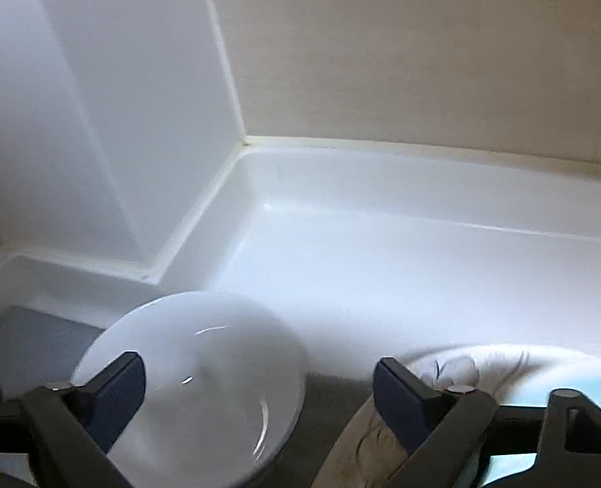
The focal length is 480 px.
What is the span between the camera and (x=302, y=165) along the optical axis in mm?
378

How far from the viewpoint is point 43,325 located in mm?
314

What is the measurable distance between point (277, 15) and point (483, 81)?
0.480 feet

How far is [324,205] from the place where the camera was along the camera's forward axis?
1.294 ft

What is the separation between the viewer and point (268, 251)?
36.9 centimetres

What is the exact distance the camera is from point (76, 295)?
33.0 cm

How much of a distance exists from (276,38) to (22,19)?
7.09 inches

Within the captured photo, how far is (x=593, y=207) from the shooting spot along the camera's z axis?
0.313 m

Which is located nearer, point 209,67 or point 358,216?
point 209,67

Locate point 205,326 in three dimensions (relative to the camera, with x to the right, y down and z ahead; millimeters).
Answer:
(-50, 44, 251)

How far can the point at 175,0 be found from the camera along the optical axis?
27.8cm

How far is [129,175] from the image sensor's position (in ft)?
0.874

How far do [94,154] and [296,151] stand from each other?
6.68 inches

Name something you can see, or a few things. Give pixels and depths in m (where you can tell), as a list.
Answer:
- white counter (458, 271): 0.328 m
- floral plate (451, 368)

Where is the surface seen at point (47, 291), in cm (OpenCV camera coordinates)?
(-19.7, 3.7, 34.2)

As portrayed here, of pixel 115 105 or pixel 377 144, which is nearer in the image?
pixel 115 105

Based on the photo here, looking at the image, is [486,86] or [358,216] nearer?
[486,86]

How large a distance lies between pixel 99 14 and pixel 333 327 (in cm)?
23.3
